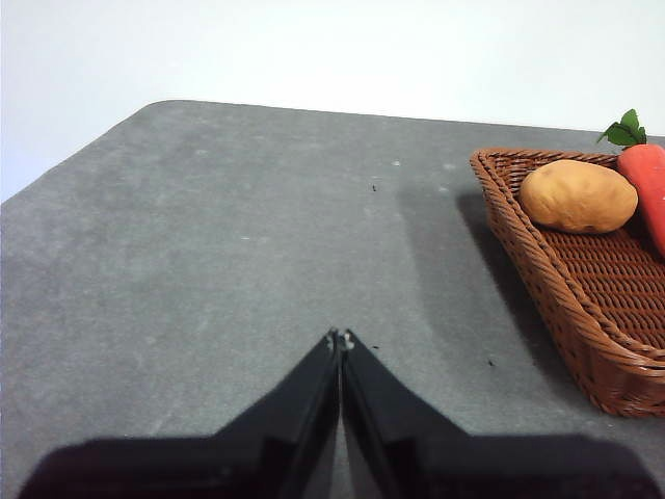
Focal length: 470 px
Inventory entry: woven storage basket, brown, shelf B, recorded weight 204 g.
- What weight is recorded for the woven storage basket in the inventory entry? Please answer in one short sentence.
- The recorded weight is 204 g.
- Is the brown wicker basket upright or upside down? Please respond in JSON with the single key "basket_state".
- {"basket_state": "upright"}
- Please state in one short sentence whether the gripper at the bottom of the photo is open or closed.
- The gripper is closed.
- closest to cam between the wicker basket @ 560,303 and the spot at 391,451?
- Between the wicker basket @ 560,303 and the spot at 391,451, the lens is nearest to the spot at 391,451.
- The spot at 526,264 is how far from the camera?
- From the lens, the spot at 526,264 is about 32.3cm away.
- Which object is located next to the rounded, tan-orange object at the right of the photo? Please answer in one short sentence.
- A red, elongated object with green leaves is next to it.
